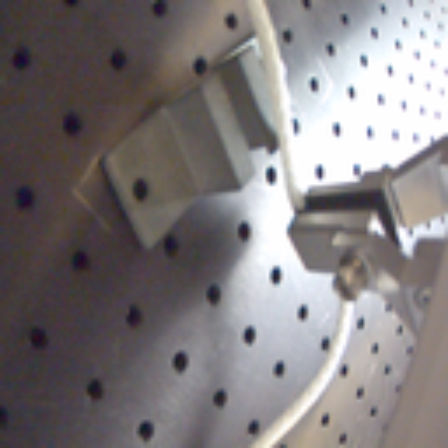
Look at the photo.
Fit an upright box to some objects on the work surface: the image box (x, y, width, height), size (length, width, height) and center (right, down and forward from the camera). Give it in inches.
grey metal bracket: [105, 46, 171, 202]; [2.1, 1.2, 1.1]; [-0.4, -0.8, 5.0] in

